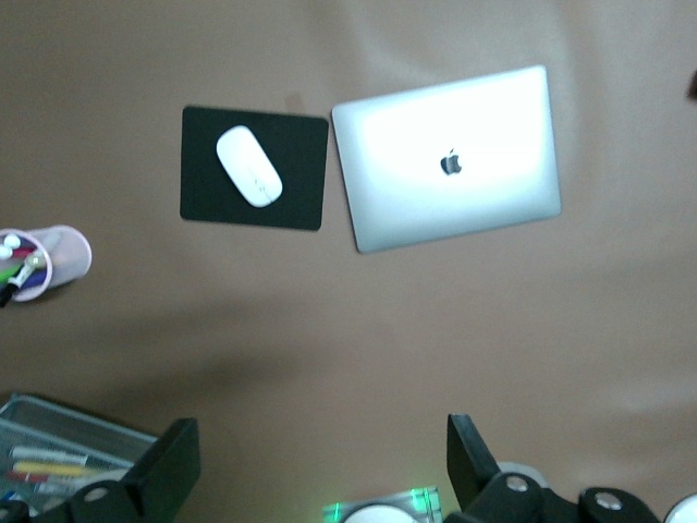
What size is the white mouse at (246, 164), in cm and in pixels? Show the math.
True size ≈ 11.2 cm
Endpoints: (226, 132), (270, 202)
Size in pixels = √((270 − 226)² + (202 − 132)²) = 83 px
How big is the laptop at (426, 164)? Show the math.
True size ≈ 30.4 cm
Endpoints: (344, 180), (553, 140)
Size in pixels = √((553 − 344)² + (180 − 140)²) = 213 px
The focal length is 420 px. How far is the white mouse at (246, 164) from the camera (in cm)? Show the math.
Distance = focal length × true size / size in pixels = 420 × 11.2 / 83 = 56.7 cm
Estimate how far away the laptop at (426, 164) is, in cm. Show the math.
Distance = focal length × true size / size in pixels = 420 × 30.4 / 213 = 59.9 cm
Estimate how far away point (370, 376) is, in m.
0.66
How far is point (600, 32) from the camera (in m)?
0.58
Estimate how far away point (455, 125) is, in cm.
59.4
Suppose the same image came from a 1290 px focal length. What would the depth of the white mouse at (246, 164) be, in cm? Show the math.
Distance = focal length × true size / size in pixels = 1290 × 11.2 / 83 = 174.1 cm
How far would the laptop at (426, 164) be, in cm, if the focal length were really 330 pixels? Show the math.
Distance = focal length × true size / size in pixels = 330 × 30.4 / 213 = 47.1 cm
